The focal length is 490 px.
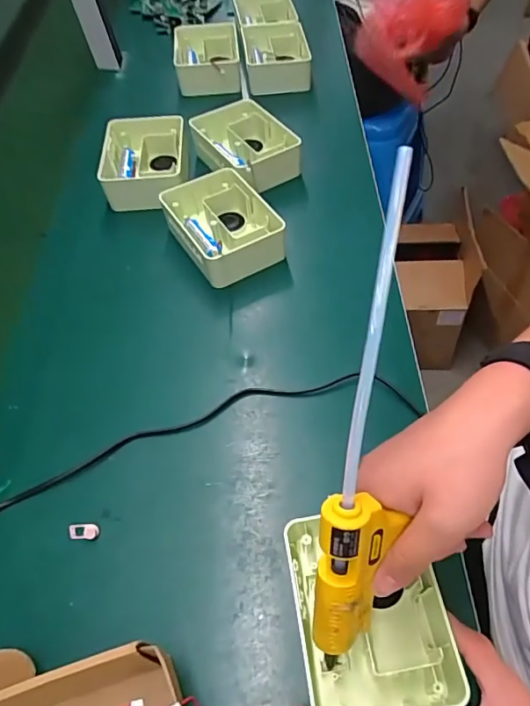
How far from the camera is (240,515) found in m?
0.429

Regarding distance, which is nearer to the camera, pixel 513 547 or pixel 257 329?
pixel 513 547

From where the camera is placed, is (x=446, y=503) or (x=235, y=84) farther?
(x=235, y=84)

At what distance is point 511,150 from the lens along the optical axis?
0.984 m

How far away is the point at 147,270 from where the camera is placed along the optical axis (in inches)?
24.45

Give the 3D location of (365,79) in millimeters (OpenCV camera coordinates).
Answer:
(242, -636, 1183)

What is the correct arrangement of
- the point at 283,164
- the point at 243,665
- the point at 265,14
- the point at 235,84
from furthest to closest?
the point at 265,14
the point at 235,84
the point at 283,164
the point at 243,665

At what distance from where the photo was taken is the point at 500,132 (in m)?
1.929

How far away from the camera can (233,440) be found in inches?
18.67

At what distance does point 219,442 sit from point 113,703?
0.218m

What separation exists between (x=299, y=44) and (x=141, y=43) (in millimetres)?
308

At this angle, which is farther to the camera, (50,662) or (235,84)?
(235,84)

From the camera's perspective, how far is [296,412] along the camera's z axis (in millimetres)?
490

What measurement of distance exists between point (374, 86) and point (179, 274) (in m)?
0.881

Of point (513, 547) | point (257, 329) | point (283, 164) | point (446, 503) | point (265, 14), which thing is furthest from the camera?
point (265, 14)

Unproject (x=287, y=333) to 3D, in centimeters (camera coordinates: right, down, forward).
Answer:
(3.0, -2.0, 57.8)

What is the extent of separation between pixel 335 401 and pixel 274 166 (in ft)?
1.179

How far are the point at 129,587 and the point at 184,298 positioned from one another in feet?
1.031

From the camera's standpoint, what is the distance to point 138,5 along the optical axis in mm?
1080

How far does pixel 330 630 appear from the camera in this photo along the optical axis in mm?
305

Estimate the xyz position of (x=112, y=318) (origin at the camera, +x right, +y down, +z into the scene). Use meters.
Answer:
(-0.171, -0.036, 0.586)

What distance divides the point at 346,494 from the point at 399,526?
47 millimetres

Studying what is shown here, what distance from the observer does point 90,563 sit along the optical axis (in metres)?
0.414
